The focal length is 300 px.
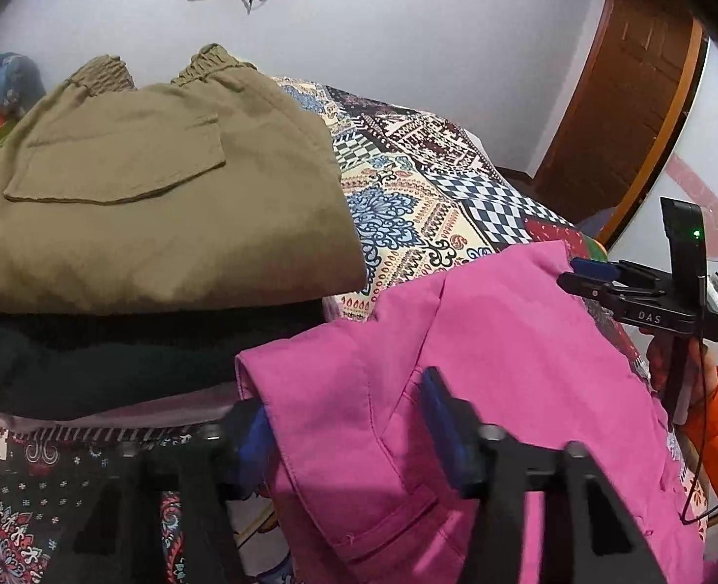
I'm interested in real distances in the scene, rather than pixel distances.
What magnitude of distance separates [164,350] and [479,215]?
0.268m

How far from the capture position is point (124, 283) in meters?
0.079

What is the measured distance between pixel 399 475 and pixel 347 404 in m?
0.036

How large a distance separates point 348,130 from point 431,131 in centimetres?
14.6

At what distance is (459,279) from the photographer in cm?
16.0

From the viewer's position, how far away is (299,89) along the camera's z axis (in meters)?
0.502

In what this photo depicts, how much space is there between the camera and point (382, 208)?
24.0 cm

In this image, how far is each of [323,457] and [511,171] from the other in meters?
2.460

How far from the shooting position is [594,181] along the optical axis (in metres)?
1.456

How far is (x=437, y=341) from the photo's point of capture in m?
0.138

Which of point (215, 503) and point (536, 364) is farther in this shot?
point (536, 364)

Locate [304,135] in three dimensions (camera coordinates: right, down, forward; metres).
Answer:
(-0.024, -0.071, 0.123)

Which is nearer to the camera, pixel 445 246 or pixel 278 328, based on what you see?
pixel 278 328

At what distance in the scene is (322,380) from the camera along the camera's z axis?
99 millimetres

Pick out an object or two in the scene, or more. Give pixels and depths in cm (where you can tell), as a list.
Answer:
- patterned bedspread [425, 197]: 25.3 cm
- wooden door [617, 108]
- dark garment [96, 359]: 8.9 cm

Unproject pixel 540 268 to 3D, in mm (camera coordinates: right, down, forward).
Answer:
(150, -20, 216)

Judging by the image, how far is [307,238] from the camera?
104 millimetres

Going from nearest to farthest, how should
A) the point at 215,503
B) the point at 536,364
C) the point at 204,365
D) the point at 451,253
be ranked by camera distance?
the point at 215,503 → the point at 204,365 → the point at 536,364 → the point at 451,253
